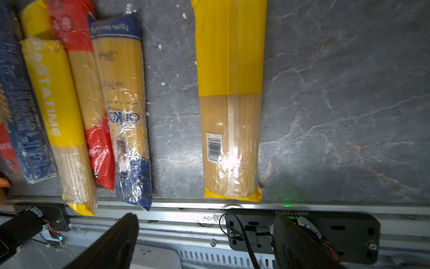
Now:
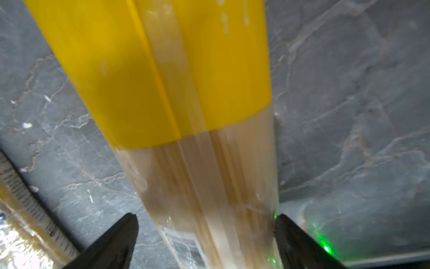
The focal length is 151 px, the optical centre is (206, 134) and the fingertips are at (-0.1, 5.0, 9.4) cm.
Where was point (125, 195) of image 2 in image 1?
[188, 127]
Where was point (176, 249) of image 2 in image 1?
[209, 147]
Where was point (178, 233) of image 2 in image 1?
[215, 135]
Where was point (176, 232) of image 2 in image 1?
[214, 134]
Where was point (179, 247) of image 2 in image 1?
[212, 145]
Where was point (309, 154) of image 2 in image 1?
[276, 125]
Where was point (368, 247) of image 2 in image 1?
[304, 192]
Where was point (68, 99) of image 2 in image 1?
[185, 77]
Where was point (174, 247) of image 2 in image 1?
[209, 146]
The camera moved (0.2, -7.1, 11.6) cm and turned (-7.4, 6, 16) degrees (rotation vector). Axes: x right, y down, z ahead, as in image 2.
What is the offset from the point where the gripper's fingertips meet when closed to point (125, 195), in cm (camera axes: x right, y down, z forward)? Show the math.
In image 1: (188, 127)
Lens distortion: small
Without the rotation = (188, 127) rotated by (7.4, -6, -16) degrees = (168, 115)
Disparity in y = 115 − 195 = -80 px
Pixels from centre = 115 − 134 = -19 px
Depth = (focal length × move down − pixels from centre × move ahead) / disparity = (151 × (-7.1) − (-19) × 11.6) / (-80) = (-1072.1 − (-220.4)) / (-80) = -851.7 / (-80) = 10.6 cm
Right of the camera ≈ -5.6 cm
Down from the camera ≈ 4.0 cm
Offset = (right, down, depth) − fingertips = (-5.6, 4.0, 10.6) − (-0.1, 5.0, 9.4) = (-5.5, -1.0, 1.2) cm
Between the fingers? no
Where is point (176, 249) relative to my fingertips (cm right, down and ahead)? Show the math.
In image 1: (209, 147)
Lens distortion: small
Without the rotation = (209, 147) rotated by (7.4, -6, -16) degrees = (194, 129)
Disparity in y = 129 − 249 = -120 px
Pixels from centre = 129 − 134 = -5 px
Depth = (focal length × move down − pixels from centre × move ahead) / disparity = (151 × (-7.1) − (-5) × 11.6) / (-120) = (-1072.1 − (-58)) / (-120) = -1014.1 / (-120) = 8.5 cm
Right of the camera ≈ -1.6 cm
Down from the camera ≈ 6.1 cm
Offset = (right, down, depth) − fingertips = (-1.6, 6.1, 8.5) − (-0.1, 5.0, 9.4) = (-1.5, 1.1, -0.9) cm
Between the fingers? yes
